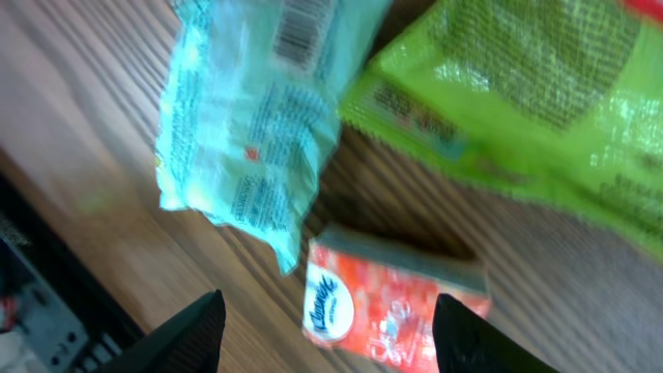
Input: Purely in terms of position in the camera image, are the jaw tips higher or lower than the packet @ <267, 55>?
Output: Lower.
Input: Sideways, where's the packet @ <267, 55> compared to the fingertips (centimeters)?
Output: 2.2 centimeters left.
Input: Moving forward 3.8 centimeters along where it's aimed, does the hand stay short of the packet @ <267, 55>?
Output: Yes.
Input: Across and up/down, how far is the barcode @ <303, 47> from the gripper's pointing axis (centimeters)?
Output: 0.9 centimeters left, 6.6 centimeters up.
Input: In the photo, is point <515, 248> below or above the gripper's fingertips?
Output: Above.
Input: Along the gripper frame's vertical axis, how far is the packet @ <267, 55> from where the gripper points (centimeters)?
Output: 6.3 centimeters up.
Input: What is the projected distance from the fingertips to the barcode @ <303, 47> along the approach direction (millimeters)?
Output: About 57 millimeters.
